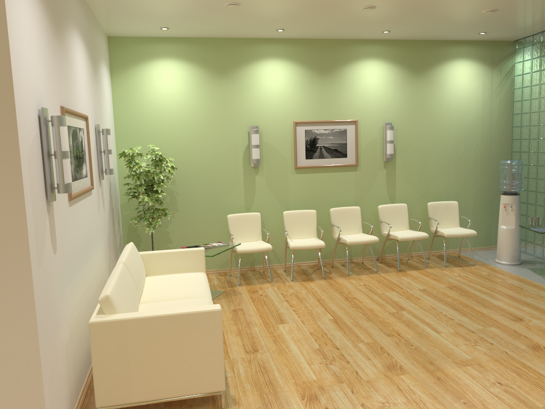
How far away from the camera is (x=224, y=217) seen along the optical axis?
6.89 m

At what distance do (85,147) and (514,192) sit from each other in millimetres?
5774

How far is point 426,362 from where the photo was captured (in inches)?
155

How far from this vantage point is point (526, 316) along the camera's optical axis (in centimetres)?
488

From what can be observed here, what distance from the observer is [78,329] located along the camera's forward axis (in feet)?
11.8

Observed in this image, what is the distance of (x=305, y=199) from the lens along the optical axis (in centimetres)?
711

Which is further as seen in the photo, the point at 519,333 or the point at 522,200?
the point at 522,200

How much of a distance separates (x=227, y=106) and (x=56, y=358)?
4498mm

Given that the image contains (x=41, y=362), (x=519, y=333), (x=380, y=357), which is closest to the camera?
(x=41, y=362)

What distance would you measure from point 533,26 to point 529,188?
239 centimetres

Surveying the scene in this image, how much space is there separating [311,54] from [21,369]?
5.61 metres

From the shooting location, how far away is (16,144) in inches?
97.8

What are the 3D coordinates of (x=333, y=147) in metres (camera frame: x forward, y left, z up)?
(7.09, -0.92, 0.85)

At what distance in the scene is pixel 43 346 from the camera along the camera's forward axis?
2699mm

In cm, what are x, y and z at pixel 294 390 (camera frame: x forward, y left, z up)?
(357, -16, -141)

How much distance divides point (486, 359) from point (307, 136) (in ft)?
13.2

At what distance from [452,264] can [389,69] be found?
3064mm

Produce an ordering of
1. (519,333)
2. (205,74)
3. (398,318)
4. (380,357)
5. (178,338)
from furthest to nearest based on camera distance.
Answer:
(205,74)
(398,318)
(519,333)
(380,357)
(178,338)

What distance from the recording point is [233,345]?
4418mm

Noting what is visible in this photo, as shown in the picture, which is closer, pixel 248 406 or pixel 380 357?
pixel 248 406

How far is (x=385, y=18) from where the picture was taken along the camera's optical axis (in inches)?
231

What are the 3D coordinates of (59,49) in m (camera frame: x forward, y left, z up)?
(3.51, 1.59, 1.15)
